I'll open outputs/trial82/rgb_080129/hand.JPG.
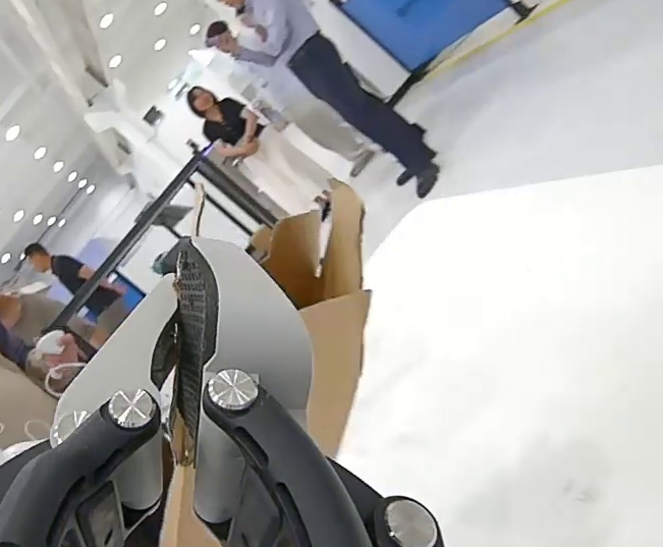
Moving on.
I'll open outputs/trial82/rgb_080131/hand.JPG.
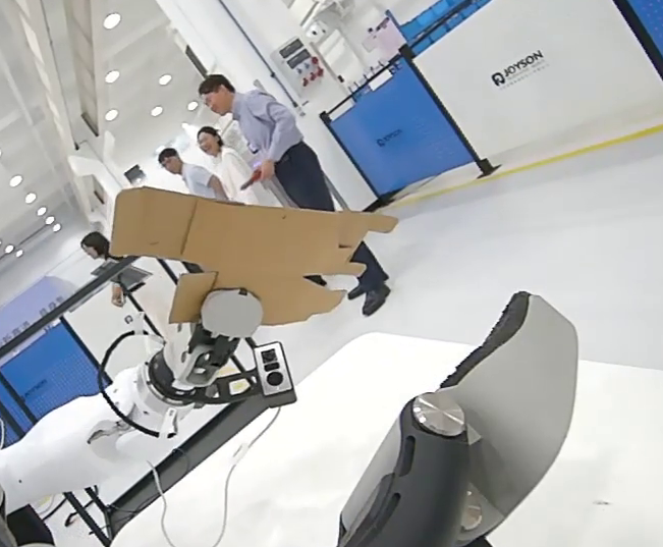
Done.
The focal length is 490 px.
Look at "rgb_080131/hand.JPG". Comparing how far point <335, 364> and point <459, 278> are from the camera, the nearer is point <335, 364>.
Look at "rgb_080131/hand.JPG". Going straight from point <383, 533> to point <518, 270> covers 2.51 metres.
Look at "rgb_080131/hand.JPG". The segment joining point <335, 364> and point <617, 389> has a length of 0.49 metres.
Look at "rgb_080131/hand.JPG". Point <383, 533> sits 0.07 metres from the camera.
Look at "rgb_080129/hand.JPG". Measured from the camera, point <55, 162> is 5.06 metres away.
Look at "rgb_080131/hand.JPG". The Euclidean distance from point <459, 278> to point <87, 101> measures 4.51 metres.
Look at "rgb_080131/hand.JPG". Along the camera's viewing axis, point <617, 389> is 0.51 metres out.
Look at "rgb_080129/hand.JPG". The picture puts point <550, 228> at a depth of 0.61 metres.
